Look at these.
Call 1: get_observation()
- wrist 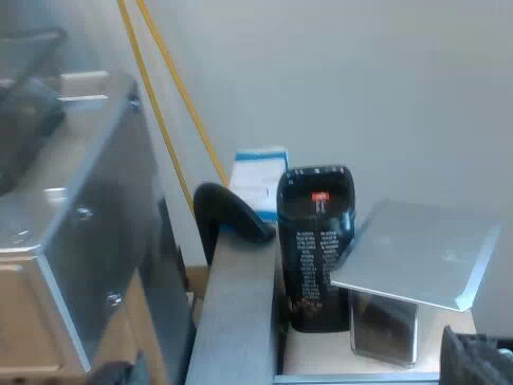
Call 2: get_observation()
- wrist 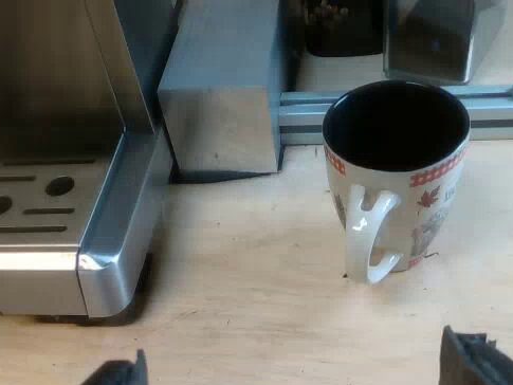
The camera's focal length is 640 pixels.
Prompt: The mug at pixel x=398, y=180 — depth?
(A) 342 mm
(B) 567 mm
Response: (A) 342 mm

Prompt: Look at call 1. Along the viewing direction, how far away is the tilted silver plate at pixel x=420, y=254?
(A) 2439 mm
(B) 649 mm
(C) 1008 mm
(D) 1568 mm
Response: (B) 649 mm

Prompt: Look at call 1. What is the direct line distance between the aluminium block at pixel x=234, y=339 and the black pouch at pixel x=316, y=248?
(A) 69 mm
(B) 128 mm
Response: (B) 128 mm

